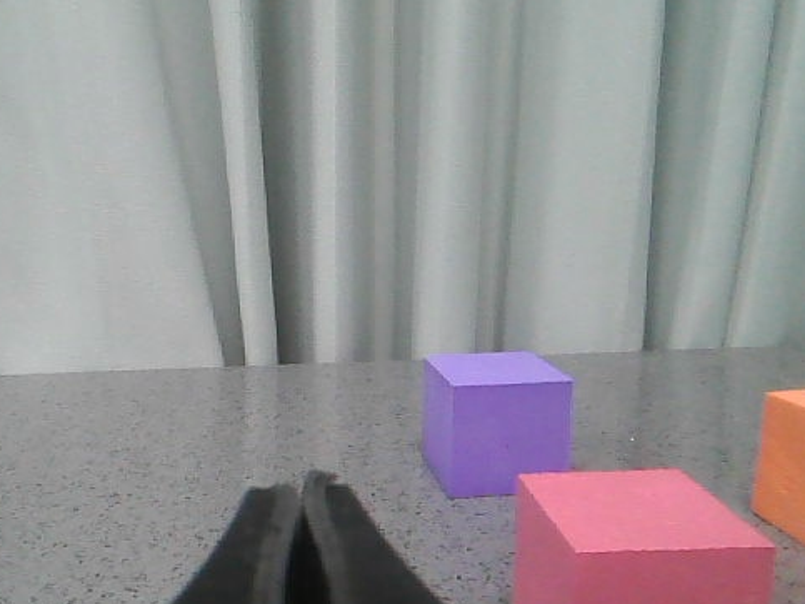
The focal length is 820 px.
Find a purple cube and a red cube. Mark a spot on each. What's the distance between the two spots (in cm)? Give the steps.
Purple cube: at (495, 421), depth: about 40.6 cm
Red cube: at (640, 593), depth: about 24.4 cm
Gap across the image: about 3.7 cm
Depth gap = 40.6 - 24.4 = 16.2 cm
Straight-line distance = sqrt(gap across the image^2 + depth gap^2) = sqrt(3.7^2 + 16.2^2) = 16.6 cm
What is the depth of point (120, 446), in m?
0.502
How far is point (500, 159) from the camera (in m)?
0.678
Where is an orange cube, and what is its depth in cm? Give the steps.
Position in the image: (799, 468)
Edge pixels: (790, 391), (790, 534)
Apparent size = 534 - 391 = 143 px
Actual size: about 6.5 cm
Distance from the camera = focal length * actual size / apparent size = 820 * 6.5 / 143 = 37.3 cm
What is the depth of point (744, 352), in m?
0.675
